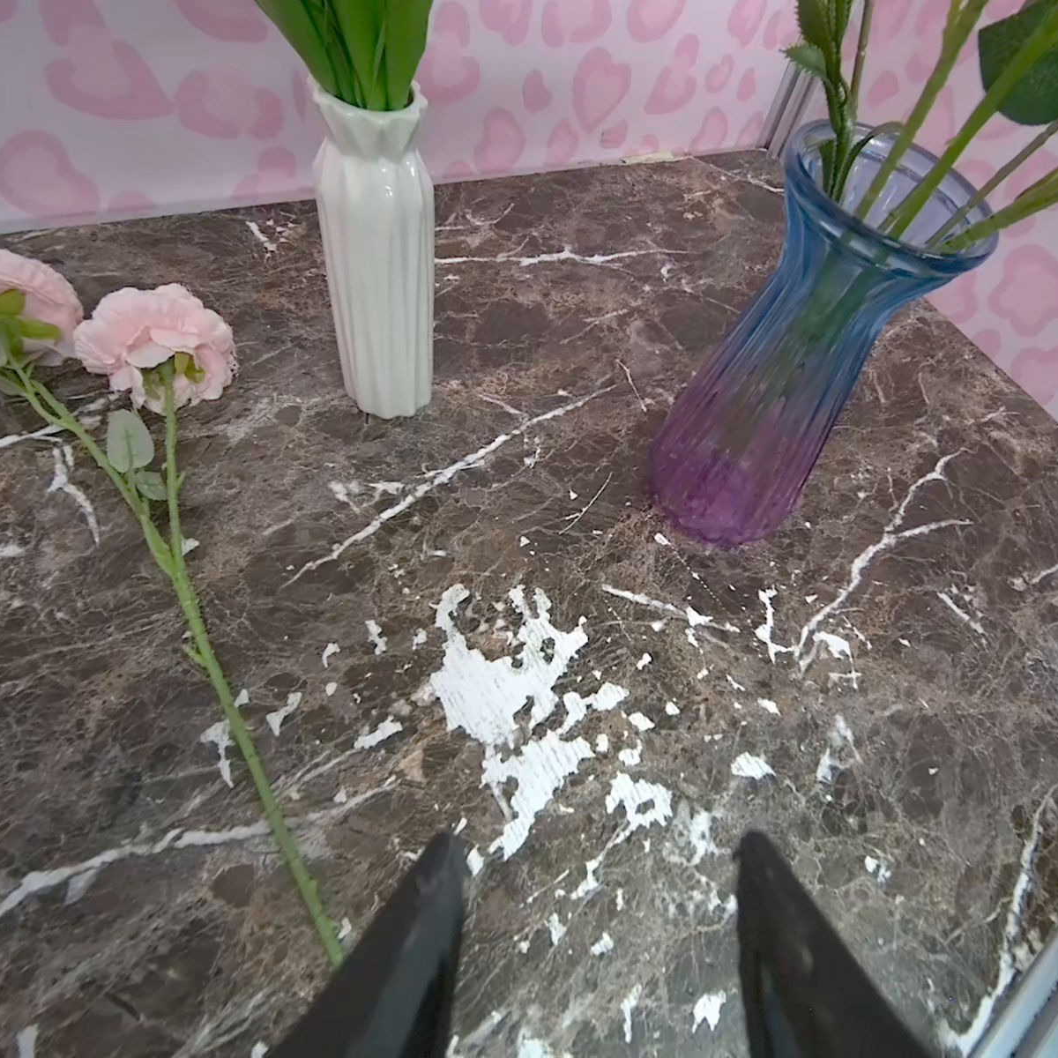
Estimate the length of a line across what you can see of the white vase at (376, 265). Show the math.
True size ~ 17.7 cm
Edges: (369, 111), (384, 417)
Apparent size = sqrt((384 - 369)**2 + (417 - 111)**2) = 306 px
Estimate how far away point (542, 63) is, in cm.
58.2
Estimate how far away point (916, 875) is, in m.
0.33
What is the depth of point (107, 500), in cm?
33.8
